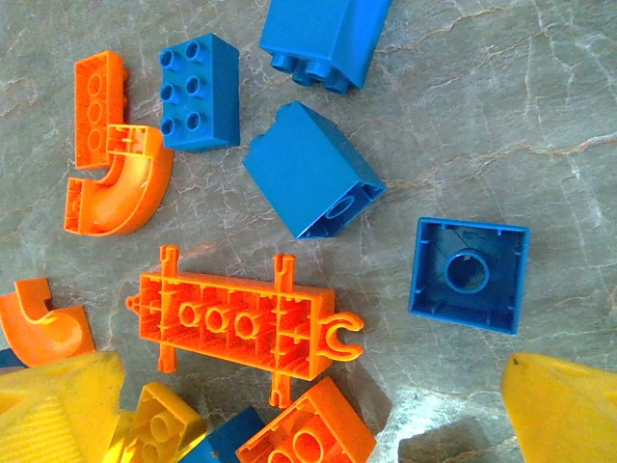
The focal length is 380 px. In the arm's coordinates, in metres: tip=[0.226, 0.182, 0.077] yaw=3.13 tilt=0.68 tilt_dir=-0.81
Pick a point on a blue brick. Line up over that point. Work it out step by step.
Blue brick: at (469, 264)
Where the gripper would land: (393, 319)
Error right in the image ≈ 0.030 m
Error up in the image ≈ 0.024 m
Image right, in the arm's axes = (cos(yaw), sin(yaw)) = (cos(3.13), sin(3.13)) = (-1.000, 0.012)
Image up, in the arm's axes = (-sin(yaw), cos(yaw)) = (-0.012, -1.000)
Move = error right × image right + error up × image up = 0.030 × (-1.000, 0.012) + 0.024 × (-0.012, -1.000) = (-0.030, -0.024) m
New position = tip + move = (0.226, 0.182) + (-0.030, -0.024) = (0.196, 0.158) m
Distance to move = √((-0.030)² + (-0.024)²) = 0.038 m
Lined up before the move (within 0.02 m)? 0.038 ≥ 0.02, so no
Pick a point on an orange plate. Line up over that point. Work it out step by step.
Orange plate: at (280, 330)
Where the gripper would land: (393, 319)
Error right in the image ≈ -0.037 m
Error up in the image ≈ -0.003 m
Image right, in the arm's axes = (cos(yaw), sin(yaw)) = (cos(3.13), sin(3.13)) = (-1.000, 0.012)
Image up, in the arm's axes = (-sin(yaw), cos(yaw)) = (-0.012, -1.000)
Move = error right × image right + error up × image up = -0.037 × (-1.000, 0.012) + (-0.003) × (-0.012, -1.000) = (0.037, 0.003) m
New position = tip + move = (0.226, 0.182) + (0.037, 0.003) = (0.263, 0.185) m
Distance to move = √(0.037² + 0.003²) = 0.037 m
Lined up before the move (within 0.02 m)? 0.037 ≥ 0.02, so no
